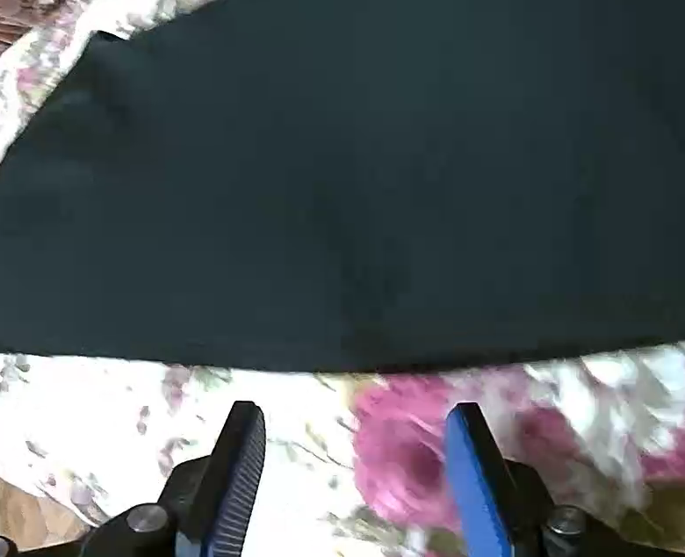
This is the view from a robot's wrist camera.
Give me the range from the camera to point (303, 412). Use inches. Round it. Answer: 7 inches or so.
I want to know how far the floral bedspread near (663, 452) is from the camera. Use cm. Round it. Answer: Roughly 12 centimetres.
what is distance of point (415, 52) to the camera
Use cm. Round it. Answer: I'd say 20 centimetres.
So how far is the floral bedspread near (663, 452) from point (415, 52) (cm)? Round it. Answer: Best guess: 17 centimetres.
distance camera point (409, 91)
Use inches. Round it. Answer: It's about 8 inches away.
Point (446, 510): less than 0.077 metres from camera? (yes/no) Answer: No.
